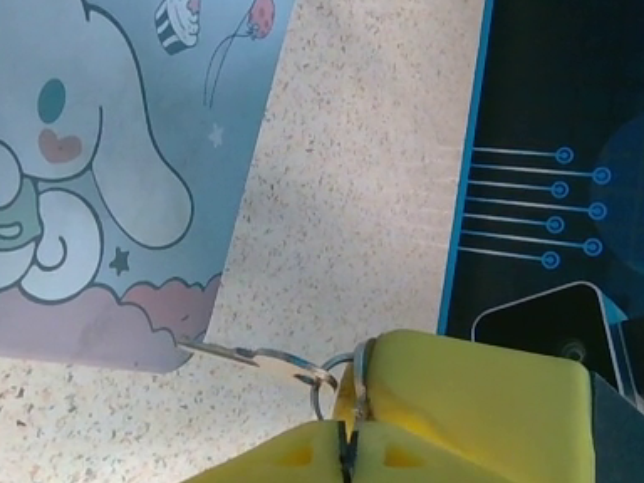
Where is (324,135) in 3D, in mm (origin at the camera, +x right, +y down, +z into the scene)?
(2, -62, 378)

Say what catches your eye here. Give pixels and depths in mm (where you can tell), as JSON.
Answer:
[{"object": "padlock", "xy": [346, 458], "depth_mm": 79}, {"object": "thin silvery key", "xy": [237, 358]}]

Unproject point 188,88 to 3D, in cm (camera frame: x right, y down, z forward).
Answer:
(-3.1, -3.6, 15.1)

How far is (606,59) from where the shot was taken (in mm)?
669

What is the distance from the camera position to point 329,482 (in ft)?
0.24

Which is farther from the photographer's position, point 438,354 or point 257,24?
point 257,24

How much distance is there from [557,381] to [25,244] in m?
0.09

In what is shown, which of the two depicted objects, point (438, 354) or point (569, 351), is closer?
point (438, 354)

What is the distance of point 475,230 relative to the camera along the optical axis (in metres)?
0.70

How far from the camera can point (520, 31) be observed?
713mm

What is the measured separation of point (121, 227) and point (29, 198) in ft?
0.08

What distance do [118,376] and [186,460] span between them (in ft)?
0.22

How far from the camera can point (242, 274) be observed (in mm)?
319

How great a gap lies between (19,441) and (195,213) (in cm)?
11.1

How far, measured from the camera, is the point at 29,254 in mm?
119

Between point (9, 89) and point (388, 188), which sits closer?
point (9, 89)

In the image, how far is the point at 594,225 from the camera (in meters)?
0.65

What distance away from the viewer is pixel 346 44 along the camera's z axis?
0.39m
